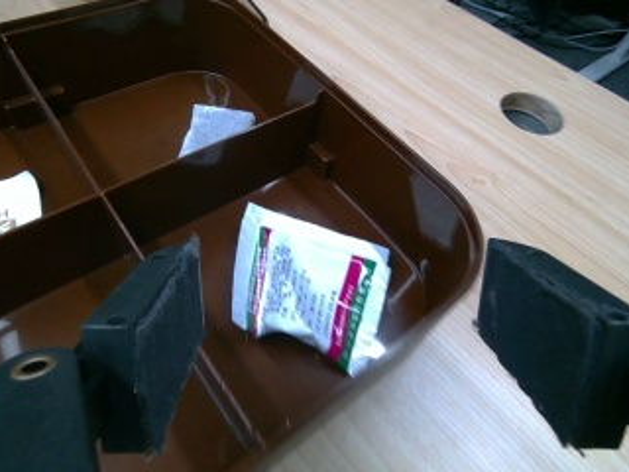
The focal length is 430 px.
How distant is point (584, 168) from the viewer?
1.005ft

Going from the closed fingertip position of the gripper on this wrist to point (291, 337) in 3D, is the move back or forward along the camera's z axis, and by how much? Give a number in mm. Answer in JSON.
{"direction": "forward", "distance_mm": 93}

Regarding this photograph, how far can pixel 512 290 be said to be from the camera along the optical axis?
0.09 m

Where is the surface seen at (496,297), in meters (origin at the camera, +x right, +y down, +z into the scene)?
(0.039, 0.013, 0.093)

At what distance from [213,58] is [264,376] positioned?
0.22 metres

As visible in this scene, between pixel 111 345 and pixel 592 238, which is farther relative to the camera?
pixel 592 238

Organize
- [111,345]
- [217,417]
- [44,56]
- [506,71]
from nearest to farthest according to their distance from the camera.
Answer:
[111,345] < [217,417] < [44,56] < [506,71]

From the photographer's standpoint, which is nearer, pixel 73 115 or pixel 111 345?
pixel 111 345

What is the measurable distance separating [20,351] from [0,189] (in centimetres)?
9.1

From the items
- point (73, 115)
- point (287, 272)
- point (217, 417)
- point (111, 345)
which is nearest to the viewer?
point (111, 345)

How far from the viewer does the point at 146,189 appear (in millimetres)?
194

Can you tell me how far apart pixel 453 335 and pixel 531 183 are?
0.13 meters

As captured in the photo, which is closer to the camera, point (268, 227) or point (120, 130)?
point (268, 227)

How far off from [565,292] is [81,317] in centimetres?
19.7

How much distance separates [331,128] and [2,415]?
208 millimetres

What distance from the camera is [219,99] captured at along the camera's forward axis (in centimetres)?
29.4

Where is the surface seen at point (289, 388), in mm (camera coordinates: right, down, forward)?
(-11, 69, 193)

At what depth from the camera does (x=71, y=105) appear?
266 millimetres

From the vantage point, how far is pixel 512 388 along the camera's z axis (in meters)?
0.21

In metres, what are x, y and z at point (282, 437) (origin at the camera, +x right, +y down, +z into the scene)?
(-0.010, 0.059, 0.125)

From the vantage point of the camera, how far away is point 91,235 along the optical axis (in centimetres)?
19.1

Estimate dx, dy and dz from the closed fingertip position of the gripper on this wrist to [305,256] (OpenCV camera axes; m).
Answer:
(-0.011, 0.004, 0.104)

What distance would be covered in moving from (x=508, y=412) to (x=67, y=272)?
0.22m

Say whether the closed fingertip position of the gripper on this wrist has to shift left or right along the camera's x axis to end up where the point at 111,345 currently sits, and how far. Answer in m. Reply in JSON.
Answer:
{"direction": "left", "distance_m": 0.037}

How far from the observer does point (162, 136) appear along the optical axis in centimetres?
26.7

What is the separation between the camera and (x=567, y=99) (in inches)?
13.83

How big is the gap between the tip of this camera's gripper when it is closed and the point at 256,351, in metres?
0.10
